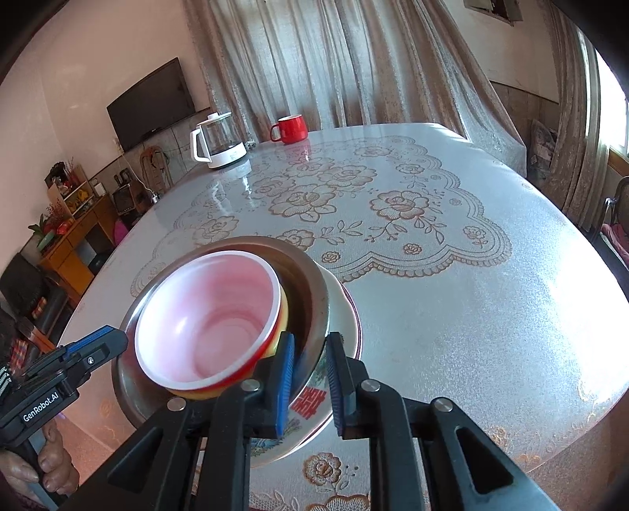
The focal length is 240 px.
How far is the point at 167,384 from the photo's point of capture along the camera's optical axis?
0.111 meters

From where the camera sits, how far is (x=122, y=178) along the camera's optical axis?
6.365ft

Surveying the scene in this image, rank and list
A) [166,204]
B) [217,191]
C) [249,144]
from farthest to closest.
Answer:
[249,144], [166,204], [217,191]

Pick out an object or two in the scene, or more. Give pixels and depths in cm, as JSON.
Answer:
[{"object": "flowered plate", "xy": [346, 315], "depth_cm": 16.3}]

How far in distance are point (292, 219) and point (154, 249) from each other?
28.1 cm

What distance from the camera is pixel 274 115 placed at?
159.9 centimetres

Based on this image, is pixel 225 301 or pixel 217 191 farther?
pixel 217 191

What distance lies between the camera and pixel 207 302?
0.198 m

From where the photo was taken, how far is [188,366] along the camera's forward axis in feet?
0.535

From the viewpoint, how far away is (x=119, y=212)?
208.3 centimetres

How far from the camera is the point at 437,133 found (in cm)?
58.0

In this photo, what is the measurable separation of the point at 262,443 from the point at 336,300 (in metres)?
0.108

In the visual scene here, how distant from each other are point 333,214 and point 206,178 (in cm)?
49.9

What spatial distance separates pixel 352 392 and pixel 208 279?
159mm

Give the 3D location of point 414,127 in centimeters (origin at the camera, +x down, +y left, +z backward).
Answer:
(-49.8, -35.5, -65.1)

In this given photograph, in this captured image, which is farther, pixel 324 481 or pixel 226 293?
pixel 226 293

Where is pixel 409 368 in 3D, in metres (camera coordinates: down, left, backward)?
(0.073, -0.078, -0.166)

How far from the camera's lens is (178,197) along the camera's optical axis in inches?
22.88
